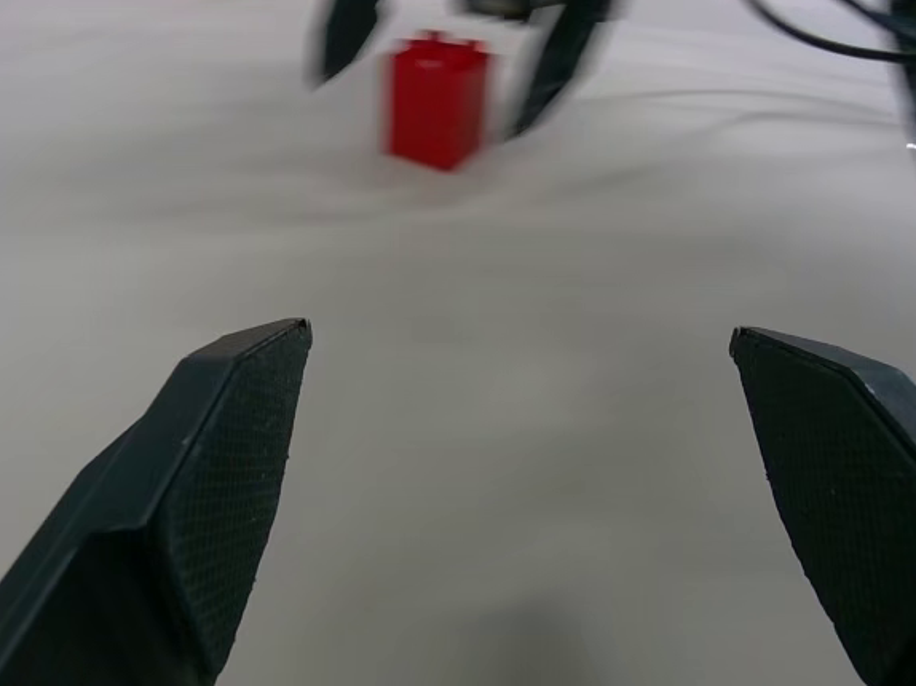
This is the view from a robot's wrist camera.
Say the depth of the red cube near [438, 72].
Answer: Roughly 236 mm from the viewpoint.
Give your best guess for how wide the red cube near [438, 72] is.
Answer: My estimate is 37 mm.
